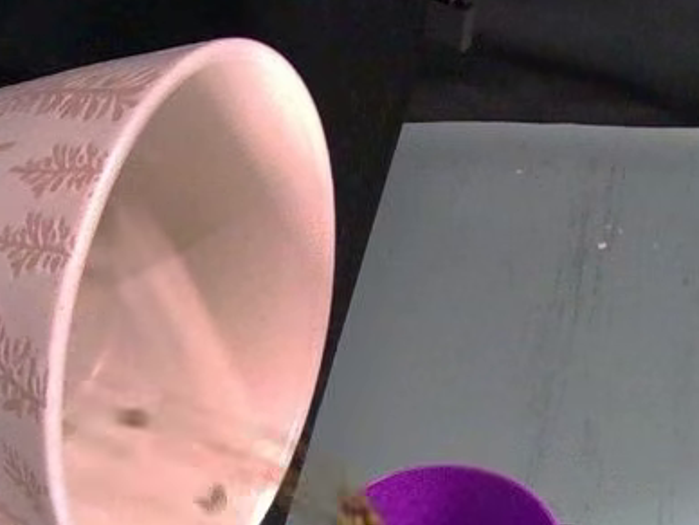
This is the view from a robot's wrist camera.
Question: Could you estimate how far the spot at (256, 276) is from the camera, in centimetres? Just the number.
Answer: 23.6

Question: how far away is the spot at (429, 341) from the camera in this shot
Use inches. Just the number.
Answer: 31.3

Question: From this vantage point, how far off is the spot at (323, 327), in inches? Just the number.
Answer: 9.5

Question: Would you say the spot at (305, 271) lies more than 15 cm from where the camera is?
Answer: yes

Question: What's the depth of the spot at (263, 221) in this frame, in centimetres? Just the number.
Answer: 22.9

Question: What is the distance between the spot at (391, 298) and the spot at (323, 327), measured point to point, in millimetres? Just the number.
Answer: 594

